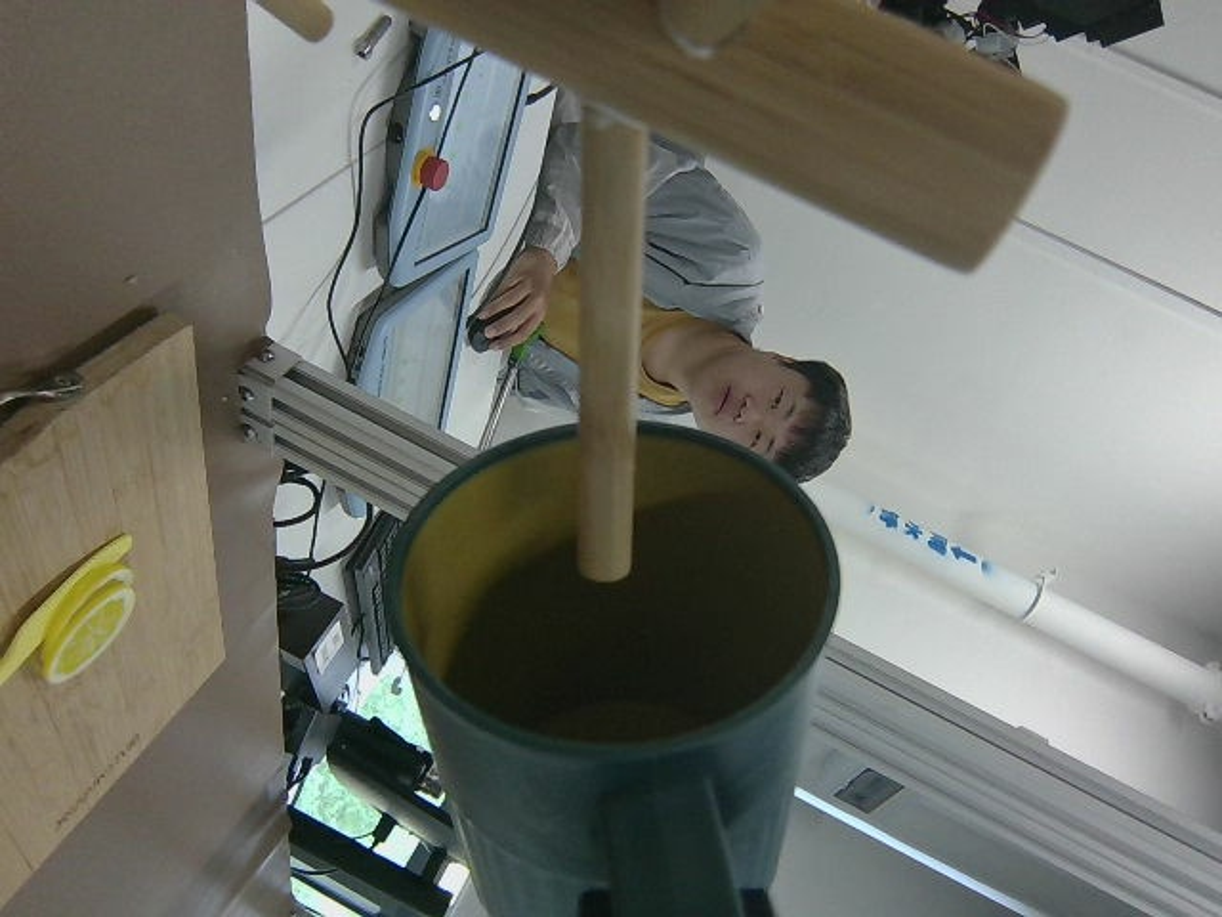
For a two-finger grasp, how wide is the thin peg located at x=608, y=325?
1 cm.
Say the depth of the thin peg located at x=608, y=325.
14 cm.
